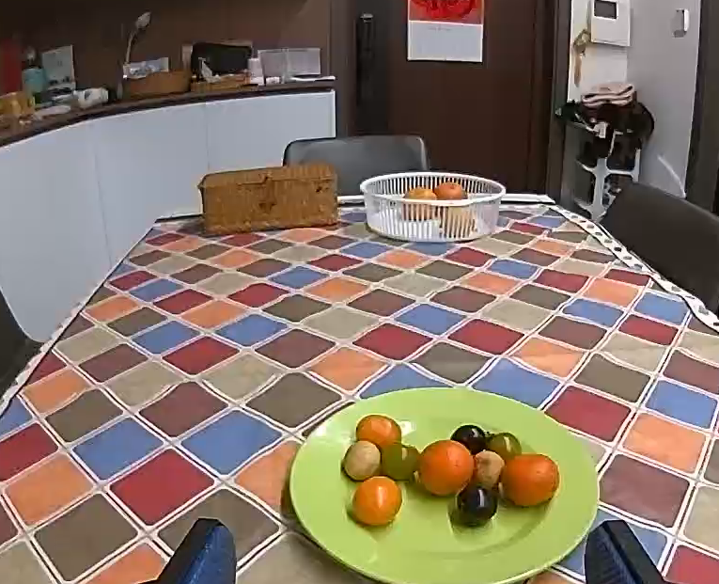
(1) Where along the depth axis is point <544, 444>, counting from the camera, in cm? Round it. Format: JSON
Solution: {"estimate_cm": 42}
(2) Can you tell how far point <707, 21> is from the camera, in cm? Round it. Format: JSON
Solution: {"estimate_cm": 159}
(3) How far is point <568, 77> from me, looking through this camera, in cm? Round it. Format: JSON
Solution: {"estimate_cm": 226}
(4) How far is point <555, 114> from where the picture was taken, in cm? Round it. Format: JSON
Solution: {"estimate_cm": 233}
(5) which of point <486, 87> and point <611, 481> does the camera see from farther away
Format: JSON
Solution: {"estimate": "point <486, 87>"}
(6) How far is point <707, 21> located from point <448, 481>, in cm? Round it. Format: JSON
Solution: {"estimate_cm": 198}
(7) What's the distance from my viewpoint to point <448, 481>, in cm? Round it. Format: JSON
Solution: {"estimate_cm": 38}
